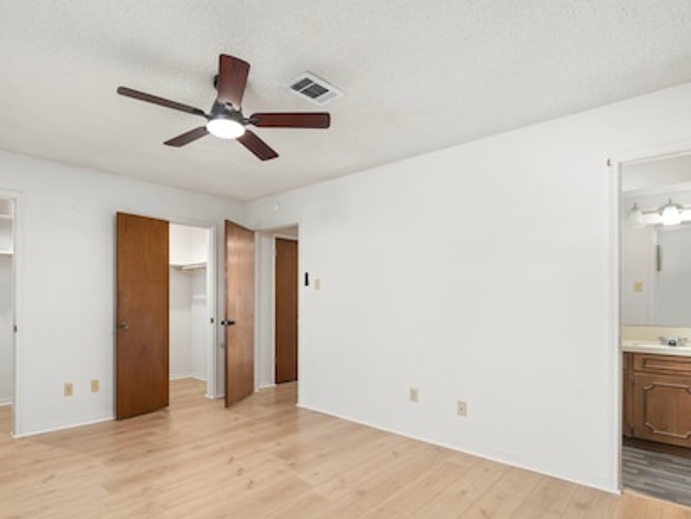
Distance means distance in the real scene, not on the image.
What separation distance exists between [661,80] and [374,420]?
311cm

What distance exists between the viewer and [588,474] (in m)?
2.78

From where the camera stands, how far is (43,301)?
126 inches

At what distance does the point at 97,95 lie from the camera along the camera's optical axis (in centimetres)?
232

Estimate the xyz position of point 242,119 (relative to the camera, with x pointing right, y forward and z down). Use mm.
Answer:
(-592, 2186, -758)

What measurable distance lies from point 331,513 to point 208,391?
2915 millimetres

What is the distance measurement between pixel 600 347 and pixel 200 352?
4824mm

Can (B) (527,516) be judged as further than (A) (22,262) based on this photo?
No

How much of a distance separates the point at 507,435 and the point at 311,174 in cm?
287

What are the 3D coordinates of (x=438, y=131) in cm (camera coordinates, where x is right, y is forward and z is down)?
(63, 323, -93)

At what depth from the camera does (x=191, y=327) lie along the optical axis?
5721mm

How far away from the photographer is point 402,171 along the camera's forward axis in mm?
3816

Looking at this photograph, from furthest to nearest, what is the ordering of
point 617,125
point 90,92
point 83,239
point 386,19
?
point 83,239 > point 617,125 > point 90,92 > point 386,19

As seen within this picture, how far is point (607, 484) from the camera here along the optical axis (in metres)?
2.73

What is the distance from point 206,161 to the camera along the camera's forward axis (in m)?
3.55

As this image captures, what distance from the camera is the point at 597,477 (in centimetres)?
276

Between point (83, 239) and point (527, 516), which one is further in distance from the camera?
point (83, 239)

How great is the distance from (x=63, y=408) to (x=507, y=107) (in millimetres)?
4346

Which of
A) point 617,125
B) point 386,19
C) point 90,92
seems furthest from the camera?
point 617,125

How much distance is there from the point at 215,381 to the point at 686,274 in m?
4.70

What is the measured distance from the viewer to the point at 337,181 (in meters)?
4.29

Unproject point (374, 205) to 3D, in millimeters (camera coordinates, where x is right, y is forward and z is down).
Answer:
(213, 3977, -494)

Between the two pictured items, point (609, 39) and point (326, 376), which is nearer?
point (609, 39)
